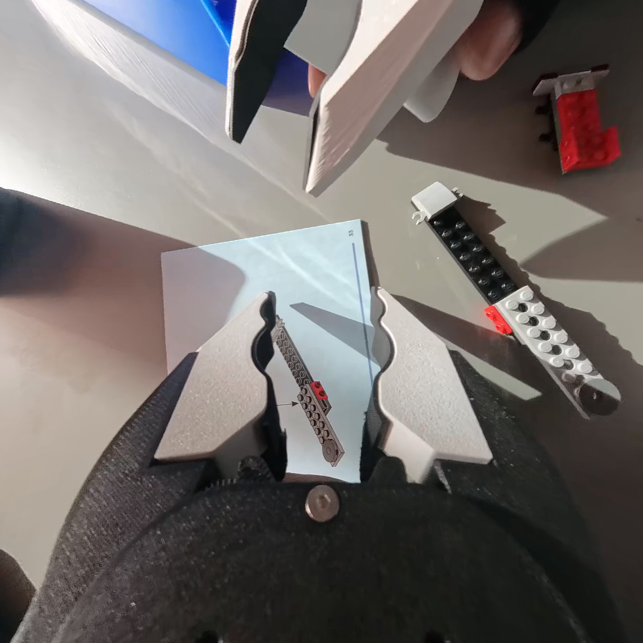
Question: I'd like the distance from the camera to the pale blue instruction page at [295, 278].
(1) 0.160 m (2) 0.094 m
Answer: 1

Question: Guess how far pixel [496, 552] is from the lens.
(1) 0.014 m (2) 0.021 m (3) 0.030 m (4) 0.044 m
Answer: 4

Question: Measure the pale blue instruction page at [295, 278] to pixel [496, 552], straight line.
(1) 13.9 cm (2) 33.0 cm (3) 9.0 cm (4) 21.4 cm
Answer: 1

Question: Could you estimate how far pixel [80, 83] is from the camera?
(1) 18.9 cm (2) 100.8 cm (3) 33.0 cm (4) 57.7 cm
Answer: 1

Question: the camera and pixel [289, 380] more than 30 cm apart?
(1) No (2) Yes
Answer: 1

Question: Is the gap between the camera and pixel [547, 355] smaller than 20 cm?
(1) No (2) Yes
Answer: 2

